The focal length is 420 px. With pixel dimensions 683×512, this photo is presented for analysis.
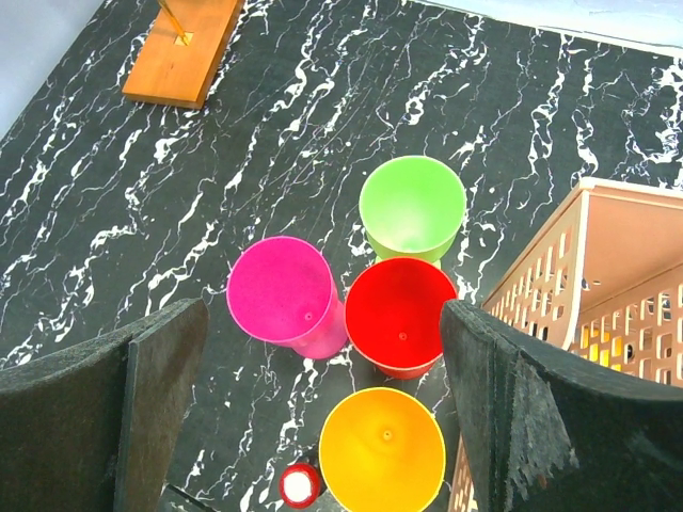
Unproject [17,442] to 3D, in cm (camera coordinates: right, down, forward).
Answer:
(-4.9, 2.7, 6.3)

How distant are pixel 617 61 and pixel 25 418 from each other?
0.675m

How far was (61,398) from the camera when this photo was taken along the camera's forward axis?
0.072 m

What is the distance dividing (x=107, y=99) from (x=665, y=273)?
2.316 feet

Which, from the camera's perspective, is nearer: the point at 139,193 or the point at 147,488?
the point at 147,488

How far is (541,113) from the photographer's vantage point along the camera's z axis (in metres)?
0.521

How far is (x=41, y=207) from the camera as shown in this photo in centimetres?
57.4

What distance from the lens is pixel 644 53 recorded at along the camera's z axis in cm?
52.9

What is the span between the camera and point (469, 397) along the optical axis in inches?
4.78

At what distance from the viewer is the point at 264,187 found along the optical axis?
537 mm

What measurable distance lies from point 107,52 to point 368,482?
2.338 ft

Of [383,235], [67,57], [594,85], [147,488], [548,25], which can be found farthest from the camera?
[67,57]

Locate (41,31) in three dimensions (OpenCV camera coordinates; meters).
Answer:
(-0.470, -0.357, 0.648)

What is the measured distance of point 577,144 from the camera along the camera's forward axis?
502 millimetres

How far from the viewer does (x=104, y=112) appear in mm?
613

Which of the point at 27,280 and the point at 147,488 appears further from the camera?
the point at 27,280

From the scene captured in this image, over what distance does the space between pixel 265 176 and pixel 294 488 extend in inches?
14.18

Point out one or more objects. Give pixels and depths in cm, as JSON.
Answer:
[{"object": "salmon-pink lattice basket", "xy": [598, 268], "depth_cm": 28.9}]
